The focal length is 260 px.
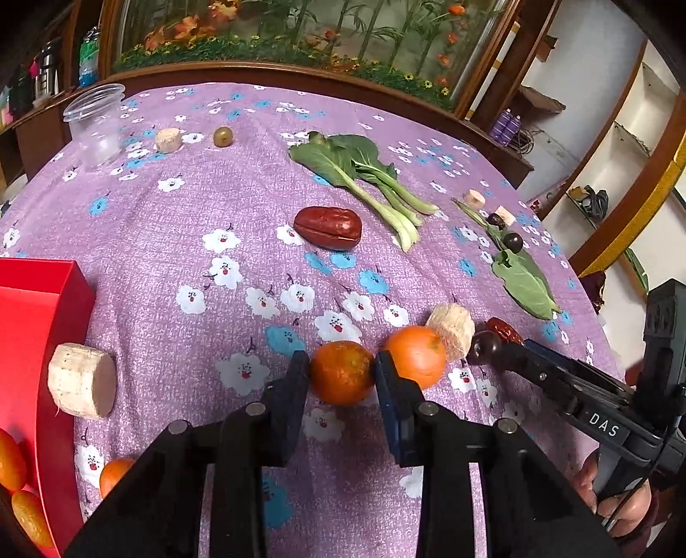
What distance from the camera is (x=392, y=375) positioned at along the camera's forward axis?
0.325 ft

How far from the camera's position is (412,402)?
8.2cm

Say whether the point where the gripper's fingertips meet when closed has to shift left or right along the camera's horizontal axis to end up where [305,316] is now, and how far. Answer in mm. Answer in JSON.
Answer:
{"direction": "left", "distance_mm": 21}

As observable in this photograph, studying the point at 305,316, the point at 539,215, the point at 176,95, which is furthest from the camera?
the point at 539,215

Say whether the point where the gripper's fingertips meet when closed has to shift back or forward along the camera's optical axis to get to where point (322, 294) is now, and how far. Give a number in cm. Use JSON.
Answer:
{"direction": "forward", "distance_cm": 3.3}

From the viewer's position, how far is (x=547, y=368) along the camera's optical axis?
123mm

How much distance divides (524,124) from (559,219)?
25.81 inches

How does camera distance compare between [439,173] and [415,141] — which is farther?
[415,141]

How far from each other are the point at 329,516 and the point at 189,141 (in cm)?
35.8

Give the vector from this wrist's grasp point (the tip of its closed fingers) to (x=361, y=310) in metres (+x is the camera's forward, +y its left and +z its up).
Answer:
(0.037, -0.013, 0.022)

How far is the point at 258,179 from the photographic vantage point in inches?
8.55

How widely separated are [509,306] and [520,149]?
160.5 cm

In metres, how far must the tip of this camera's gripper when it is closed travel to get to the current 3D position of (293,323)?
0.036

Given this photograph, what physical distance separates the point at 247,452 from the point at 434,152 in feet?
1.713

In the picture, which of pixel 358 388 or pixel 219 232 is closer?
pixel 358 388

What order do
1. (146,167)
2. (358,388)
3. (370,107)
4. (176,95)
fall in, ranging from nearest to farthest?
(358,388)
(146,167)
(176,95)
(370,107)

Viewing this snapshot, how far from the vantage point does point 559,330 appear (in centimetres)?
23.5

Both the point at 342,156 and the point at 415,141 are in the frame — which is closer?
the point at 342,156

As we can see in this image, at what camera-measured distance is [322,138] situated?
0.254 meters

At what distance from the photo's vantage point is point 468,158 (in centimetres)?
48.5

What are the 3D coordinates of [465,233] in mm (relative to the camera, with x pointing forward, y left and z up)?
(276, -141, 64)

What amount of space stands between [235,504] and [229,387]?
83mm

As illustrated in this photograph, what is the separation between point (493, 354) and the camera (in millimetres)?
155

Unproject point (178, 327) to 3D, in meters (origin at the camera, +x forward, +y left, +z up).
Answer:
(0.123, 0.090, -0.021)

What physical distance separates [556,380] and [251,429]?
166 mm

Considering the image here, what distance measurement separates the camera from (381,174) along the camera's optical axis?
0.865 ft

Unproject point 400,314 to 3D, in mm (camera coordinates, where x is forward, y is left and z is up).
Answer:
(175, -39, -17)
